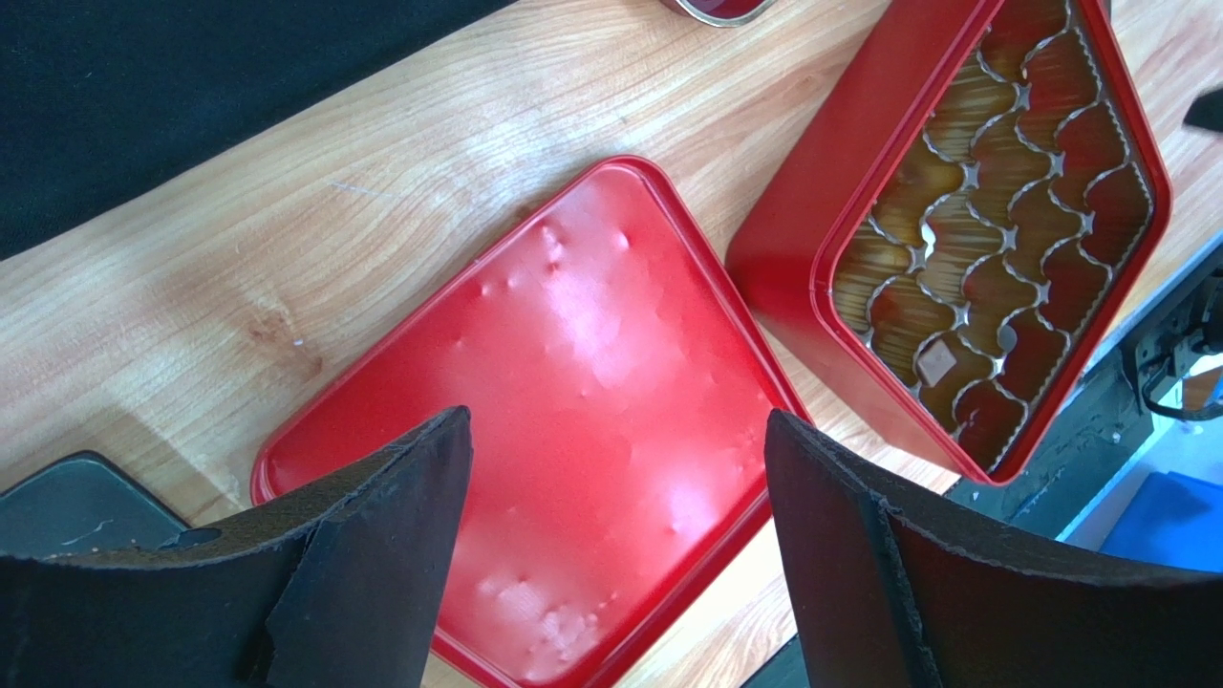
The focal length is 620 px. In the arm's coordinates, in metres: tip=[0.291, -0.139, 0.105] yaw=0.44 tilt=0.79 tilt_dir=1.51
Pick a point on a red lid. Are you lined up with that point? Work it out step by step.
Red lid: pixel (588, 335)
Spot straight below the gripper: (506, 353)
Error right in the image ≈ 0.033 m
Error up in the image ≈ 0.004 m
Image right, in the arm's axes = (cos(yaw), sin(yaw)) = (cos(0.44), sin(0.44)) = (0.905, 0.426)
Image up, in the arm's axes = (-sin(yaw), cos(yaw)) = (-0.426, 0.905)
Move = error right * image right + error up * image up = 0.033 * (0.905, 0.426) + 0.004 * (-0.426, 0.905) = (0.028, 0.018) m
New position = tip + move = (0.291, -0.139) + (0.028, 0.018) = (0.319, -0.121) m
Length of the move = sqrt(0.028^2 + 0.018^2) = 0.033 m
Lined up (within 0.02 m)? 0.033 >= 0.02, so no
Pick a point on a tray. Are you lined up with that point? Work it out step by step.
Tray: pixel (936, 275)
Spot straight below the gripper: (506, 353)
Error right in the image ≈ 0.200 m
Error up in the image ≈ 0.026 m
Image right, in the arm's axes = (cos(yaw), sin(yaw)) = (cos(0.44), sin(0.44)) = (0.905, 0.426)
Image up, in the arm's axes = (-sin(yaw), cos(yaw)) = (-0.426, 0.905)
Move = error right * image right + error up * image up = 0.200 * (0.905, 0.426) + 0.026 * (-0.426, 0.905) = (0.170, 0.109) m
New position = tip + move = (0.291, -0.139) + (0.170, 0.109) = (0.461, -0.030) m
Length of the move = sqrt(0.170^2 + 0.109^2) = 0.202 m
Lined up (within 0.02 m)? 0.202 >= 0.02, so no
